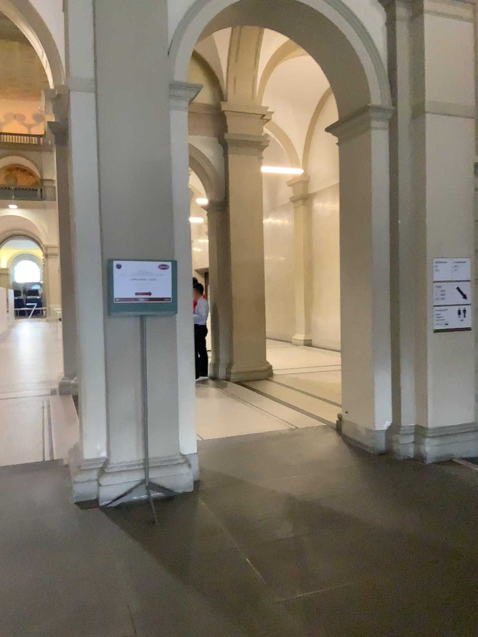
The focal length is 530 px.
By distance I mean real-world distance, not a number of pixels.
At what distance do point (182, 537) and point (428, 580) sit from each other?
146 cm

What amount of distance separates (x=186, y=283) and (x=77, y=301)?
885 millimetres

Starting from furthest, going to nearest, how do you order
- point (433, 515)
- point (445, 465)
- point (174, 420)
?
point (445, 465) → point (174, 420) → point (433, 515)

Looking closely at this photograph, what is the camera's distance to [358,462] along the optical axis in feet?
15.3

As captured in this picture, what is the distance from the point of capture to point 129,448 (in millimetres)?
4102

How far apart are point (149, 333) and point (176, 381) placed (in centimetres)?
46

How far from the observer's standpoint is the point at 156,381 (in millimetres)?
4168

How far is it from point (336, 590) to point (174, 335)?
216 centimetres

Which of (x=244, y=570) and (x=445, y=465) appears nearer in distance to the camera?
(x=244, y=570)

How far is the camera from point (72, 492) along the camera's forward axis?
13.3 ft

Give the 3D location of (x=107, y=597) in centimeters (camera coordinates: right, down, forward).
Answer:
(-67, 146, 272)

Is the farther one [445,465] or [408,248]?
[408,248]

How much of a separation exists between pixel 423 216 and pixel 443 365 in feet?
4.49

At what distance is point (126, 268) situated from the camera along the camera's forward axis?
381cm

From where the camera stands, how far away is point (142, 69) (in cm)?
402

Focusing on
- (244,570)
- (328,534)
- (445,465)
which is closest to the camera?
(244,570)

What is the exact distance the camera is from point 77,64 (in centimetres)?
408

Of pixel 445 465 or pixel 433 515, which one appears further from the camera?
pixel 445 465

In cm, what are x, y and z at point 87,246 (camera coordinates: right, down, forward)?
(-118, -51, 417)

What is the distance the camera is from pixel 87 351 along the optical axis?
422 cm

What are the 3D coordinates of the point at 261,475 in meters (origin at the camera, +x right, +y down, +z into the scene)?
(0.19, 1.35, 4.40)

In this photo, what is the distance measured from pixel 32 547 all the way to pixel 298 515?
1714 millimetres

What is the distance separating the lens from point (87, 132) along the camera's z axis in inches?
162
